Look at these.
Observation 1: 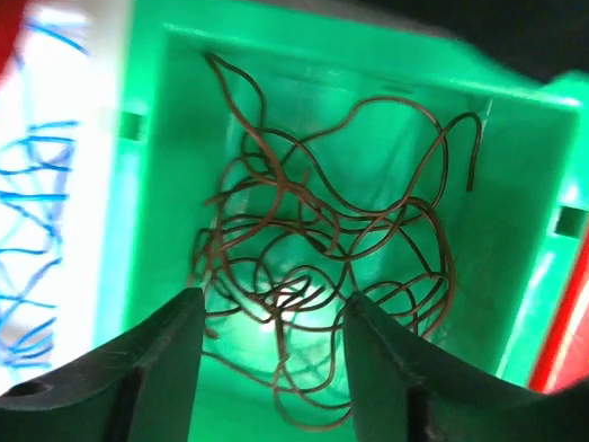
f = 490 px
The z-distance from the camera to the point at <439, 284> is 18.7 centimetres.
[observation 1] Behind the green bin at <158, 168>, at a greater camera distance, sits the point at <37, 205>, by 7.8 centimetres.
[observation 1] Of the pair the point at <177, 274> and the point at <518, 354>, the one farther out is the point at <177, 274>.
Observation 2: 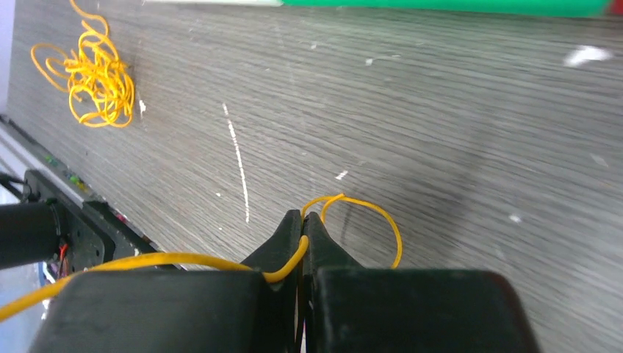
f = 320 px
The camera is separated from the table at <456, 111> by 13.6 centimetres.
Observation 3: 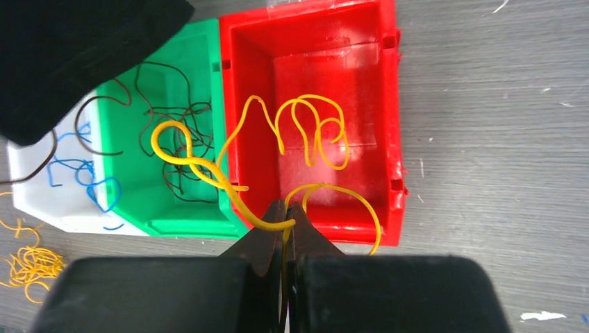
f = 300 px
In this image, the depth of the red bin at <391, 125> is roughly 18.9 centimetres.
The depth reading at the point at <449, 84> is 24.3 centimetres.
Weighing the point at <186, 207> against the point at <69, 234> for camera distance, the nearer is the point at <186, 207>.
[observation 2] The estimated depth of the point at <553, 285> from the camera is 12.0 centimetres.
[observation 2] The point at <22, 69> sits 40.1 centimetres from the camera.
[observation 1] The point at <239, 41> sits 11.9 centimetres from the camera.
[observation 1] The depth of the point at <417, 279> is 18.5 centimetres.
